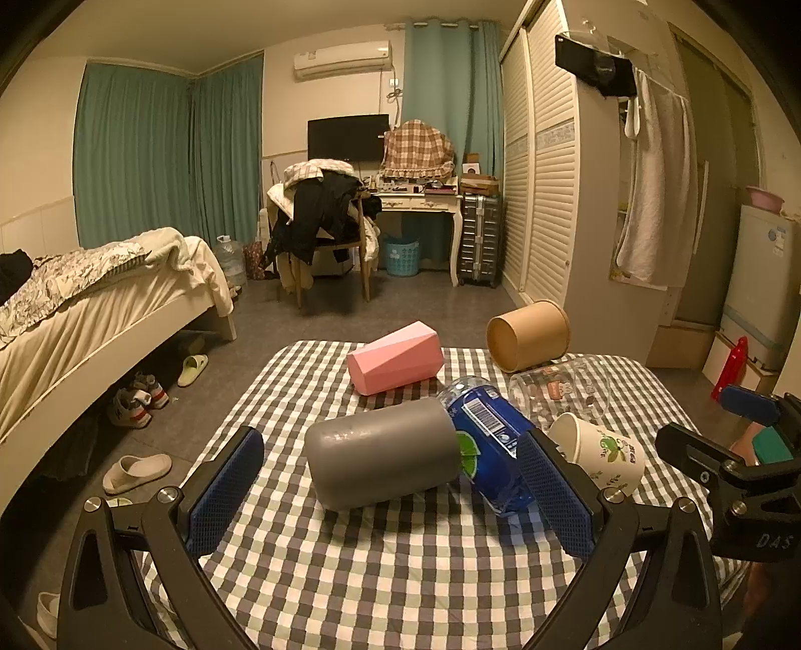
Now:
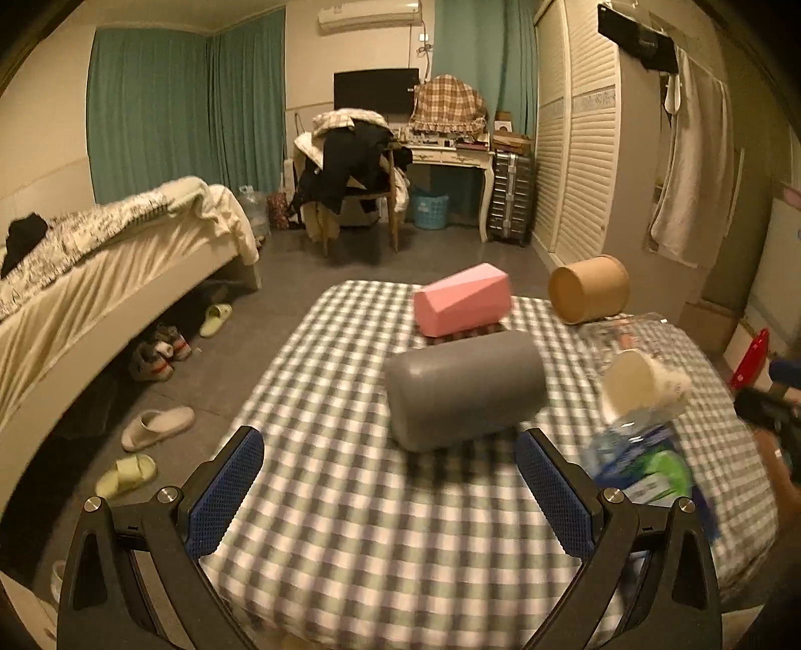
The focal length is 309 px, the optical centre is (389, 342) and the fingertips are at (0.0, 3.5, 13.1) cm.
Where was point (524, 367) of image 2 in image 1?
[430, 435]
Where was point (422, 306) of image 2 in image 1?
[353, 368]
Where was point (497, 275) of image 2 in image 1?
[425, 333]
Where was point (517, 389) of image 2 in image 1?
[423, 457]
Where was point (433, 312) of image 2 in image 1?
[361, 374]
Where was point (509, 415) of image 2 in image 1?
[414, 482]
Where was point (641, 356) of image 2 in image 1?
[565, 412]
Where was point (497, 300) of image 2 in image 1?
[424, 359]
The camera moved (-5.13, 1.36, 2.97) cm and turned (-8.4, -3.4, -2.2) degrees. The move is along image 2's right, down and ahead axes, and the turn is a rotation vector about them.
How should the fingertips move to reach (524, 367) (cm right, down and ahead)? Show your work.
Same point in image 1: (430, 435)
Lens distortion: too large to triangulate
Estimated depth ≈ 18.4 cm
Right of the camera ≈ 8.7 cm
Down from the camera ≈ 1.6 cm
From the fingertips = (right, down, depth) − fingertips = (8.7, 1.6, 18.4) − (0.0, 3.5, 13.1) = (8.7, -1.9, 5.3) cm
If I closed now, would that point be between the fingertips? no
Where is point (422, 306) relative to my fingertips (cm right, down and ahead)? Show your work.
Same point in image 1: (353, 368)
Lens distortion: small
Without the rotation = (353, 368) rotated by (8.4, 3.4, 2.2) degrees = (371, 322)
Parallax in x = 371 − 422 = -51 px
Pixels from centre = 371 − 389 = -18 px
Depth = (focal length × move right − pixels from centre × move ahead) ÷ parallax = (309 × (-5.13) − (-18) × 2.97) ÷ (-51) = (-1585.17 − (-53.46)) ÷ (-51) = -1531.71 ÷ (-51) = 30.0 cm
Right of the camera = (x − centre x) × depth ÷ focal length = (422 − 389) × 30.0 ÷ 309 = 3.2 cm
Down from the camera = (y − centre y) × depth ÷ focal length = (306 − 342) × 30.0 ÷ 309 = -3.5 cm
From the fingertips = (right, down, depth) − fingertips = (3.2, -3.5, 30.0) − (0.0, 3.5, 13.1) = (3.2, -7.0, 16.9) cm
If I closed now, would that point be between the fingertips? no
